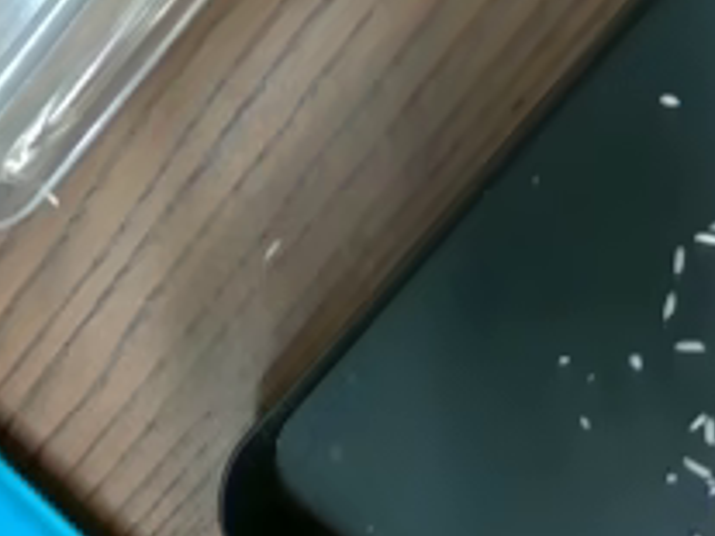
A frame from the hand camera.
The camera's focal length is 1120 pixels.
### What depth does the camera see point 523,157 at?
About 28.5 cm from the camera.

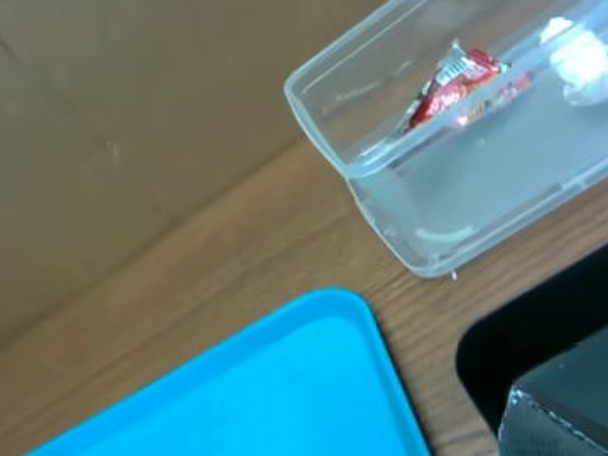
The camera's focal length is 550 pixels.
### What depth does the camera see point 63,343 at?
About 59.7 cm from the camera.

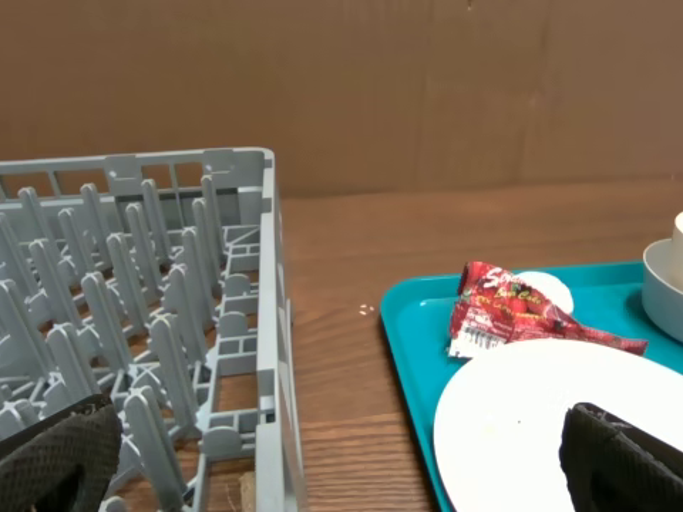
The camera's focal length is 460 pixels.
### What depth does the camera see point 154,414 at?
About 20.7 cm from the camera.

